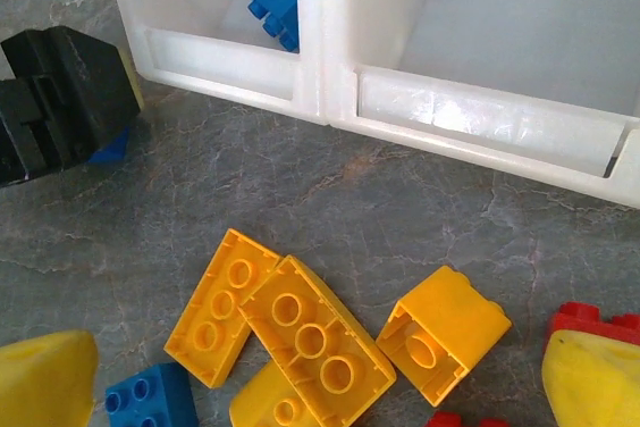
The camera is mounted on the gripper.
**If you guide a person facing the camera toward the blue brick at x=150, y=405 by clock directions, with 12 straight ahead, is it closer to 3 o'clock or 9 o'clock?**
3 o'clock

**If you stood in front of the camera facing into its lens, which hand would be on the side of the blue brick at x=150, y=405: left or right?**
right

